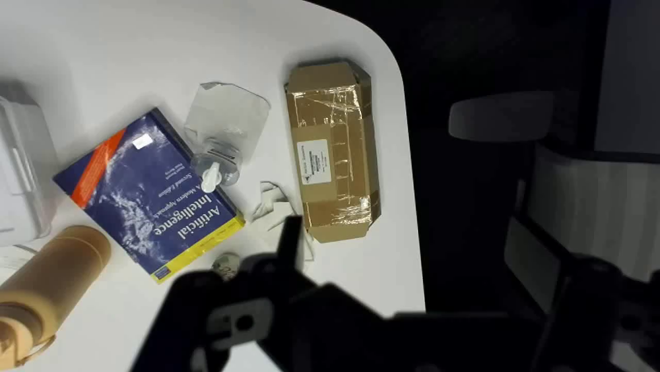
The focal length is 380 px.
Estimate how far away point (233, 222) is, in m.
0.665
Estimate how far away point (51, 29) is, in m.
0.572
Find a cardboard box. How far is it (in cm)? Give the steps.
Position in the image: (335, 149)
Edge pixels: (295, 155), (375, 143)
Apparent size = sqrt((375 - 295)^2 + (155 - 143)^2) = 81 px
Real size: about 14.7 cm
Depth = focal length * real size / apparent size = 380 * 14.7 / 81 = 69.0 cm
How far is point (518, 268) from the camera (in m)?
0.151
